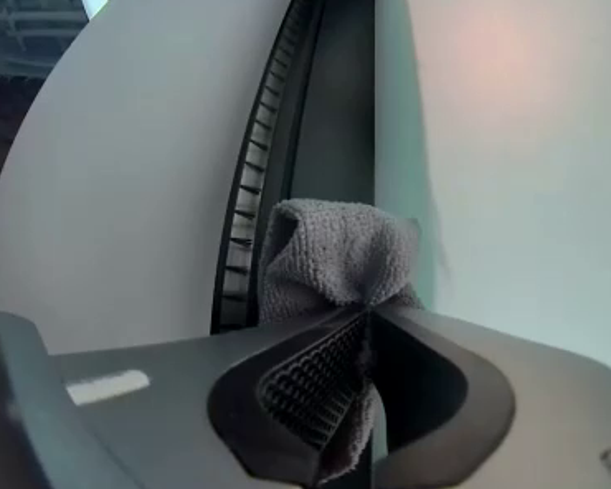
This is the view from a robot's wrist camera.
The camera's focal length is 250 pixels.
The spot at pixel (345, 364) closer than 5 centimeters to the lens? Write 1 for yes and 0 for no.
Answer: 0
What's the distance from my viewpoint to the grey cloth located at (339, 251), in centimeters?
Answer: 10.5 centimeters
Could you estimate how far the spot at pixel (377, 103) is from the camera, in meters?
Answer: 0.168 meters
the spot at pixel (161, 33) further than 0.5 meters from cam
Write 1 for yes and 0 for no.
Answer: 0
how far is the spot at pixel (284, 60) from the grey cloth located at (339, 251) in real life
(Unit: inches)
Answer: 6.0 inches
